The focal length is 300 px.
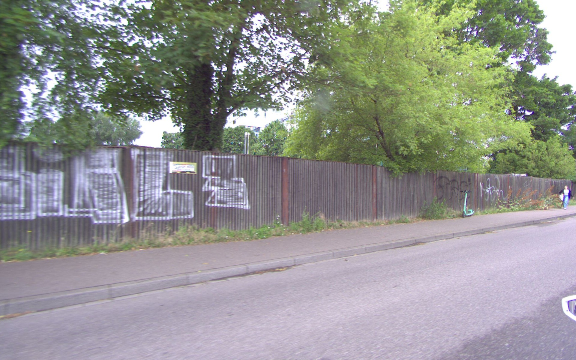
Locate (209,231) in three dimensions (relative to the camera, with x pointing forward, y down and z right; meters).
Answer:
(7.15, 1.15, -1.94)

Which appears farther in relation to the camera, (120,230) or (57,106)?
(120,230)

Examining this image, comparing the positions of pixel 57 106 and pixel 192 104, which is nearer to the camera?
pixel 57 106

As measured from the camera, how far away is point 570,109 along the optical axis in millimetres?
37835

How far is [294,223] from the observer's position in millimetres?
8442

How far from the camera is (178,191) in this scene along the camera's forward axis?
6.79m

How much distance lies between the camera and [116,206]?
612cm

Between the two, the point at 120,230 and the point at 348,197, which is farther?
the point at 348,197

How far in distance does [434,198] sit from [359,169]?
16.4ft

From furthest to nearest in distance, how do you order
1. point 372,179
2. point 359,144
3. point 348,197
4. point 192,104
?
point 359,144, point 372,179, point 348,197, point 192,104

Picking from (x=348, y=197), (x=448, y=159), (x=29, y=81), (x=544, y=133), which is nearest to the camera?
(x=29, y=81)

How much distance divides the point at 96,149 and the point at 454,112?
33.0 ft

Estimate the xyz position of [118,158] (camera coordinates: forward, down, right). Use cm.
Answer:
(611, -47, -356)

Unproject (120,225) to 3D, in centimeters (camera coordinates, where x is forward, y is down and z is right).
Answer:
(608, 85, -349)

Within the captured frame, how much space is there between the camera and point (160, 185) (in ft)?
21.7

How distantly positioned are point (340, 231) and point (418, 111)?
152 inches

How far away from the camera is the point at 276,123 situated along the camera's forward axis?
7760 centimetres

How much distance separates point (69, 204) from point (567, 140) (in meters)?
45.9

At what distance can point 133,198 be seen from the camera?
20.4ft

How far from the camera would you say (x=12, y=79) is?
4544mm

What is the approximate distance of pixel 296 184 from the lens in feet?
28.7

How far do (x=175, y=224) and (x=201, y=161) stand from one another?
154 centimetres

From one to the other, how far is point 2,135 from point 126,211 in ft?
7.56
